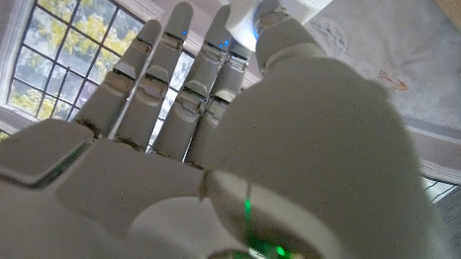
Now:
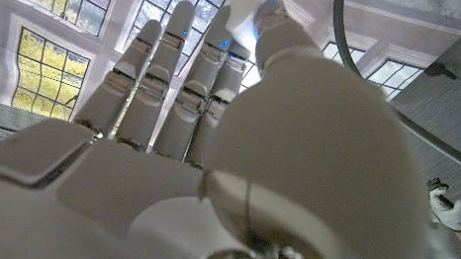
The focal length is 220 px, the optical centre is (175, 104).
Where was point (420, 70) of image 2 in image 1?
[454, 186]
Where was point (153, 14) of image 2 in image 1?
hidden
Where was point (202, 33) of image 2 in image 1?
hidden
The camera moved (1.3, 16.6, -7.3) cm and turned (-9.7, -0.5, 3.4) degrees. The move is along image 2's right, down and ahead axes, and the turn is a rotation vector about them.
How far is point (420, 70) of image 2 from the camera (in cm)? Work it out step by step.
In image 1: (454, 186)
Lens distortion: small, but non-square pixels can throw off triangulation
Depth ≈ 72.8 cm
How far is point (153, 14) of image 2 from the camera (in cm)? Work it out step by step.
In image 1: hidden, so can't triangulate
Depth ≈ 52.6 cm
